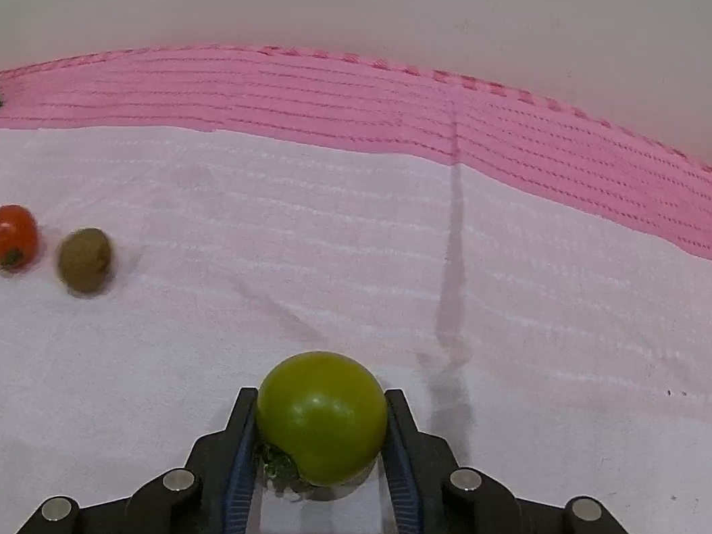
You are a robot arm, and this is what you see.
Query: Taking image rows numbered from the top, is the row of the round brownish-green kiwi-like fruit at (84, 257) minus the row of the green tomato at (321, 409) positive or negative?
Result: Negative.
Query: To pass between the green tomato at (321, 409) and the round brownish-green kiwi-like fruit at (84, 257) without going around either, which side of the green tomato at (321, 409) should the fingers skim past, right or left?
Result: Left.
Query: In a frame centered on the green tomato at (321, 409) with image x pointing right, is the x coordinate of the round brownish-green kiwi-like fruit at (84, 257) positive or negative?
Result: Negative.
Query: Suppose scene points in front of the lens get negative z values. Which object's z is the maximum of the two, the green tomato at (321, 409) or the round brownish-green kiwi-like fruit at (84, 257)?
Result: The green tomato.
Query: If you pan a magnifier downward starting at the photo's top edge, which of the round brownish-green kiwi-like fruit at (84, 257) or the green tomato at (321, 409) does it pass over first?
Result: The round brownish-green kiwi-like fruit.
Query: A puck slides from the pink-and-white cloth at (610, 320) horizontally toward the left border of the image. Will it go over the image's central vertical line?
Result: Yes.
